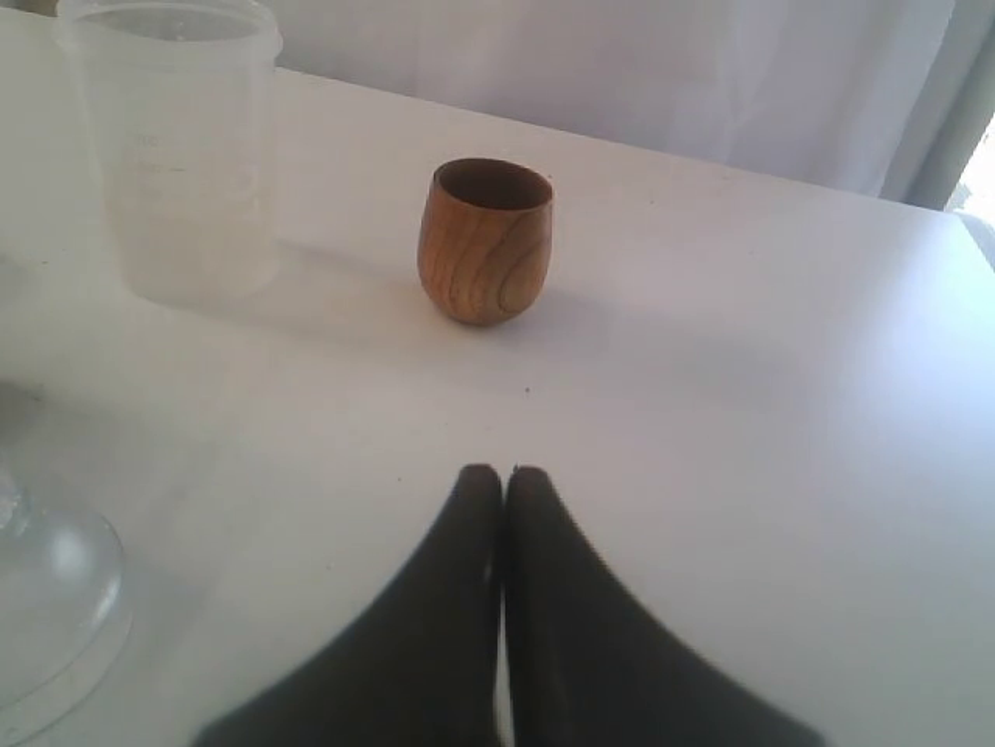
Input: I want to know how far the frosted translucent cup located at (174, 73) is from the camera. A rough figure will do.
Output: 35cm
Input: Measure the width of the wooden cup located at (485, 245) from the image. A rough figure will do.
Output: 7cm
Input: What's the z-distance of the wooden cup located at (485, 245) from the camera? A rough figure will do.
Output: 40cm
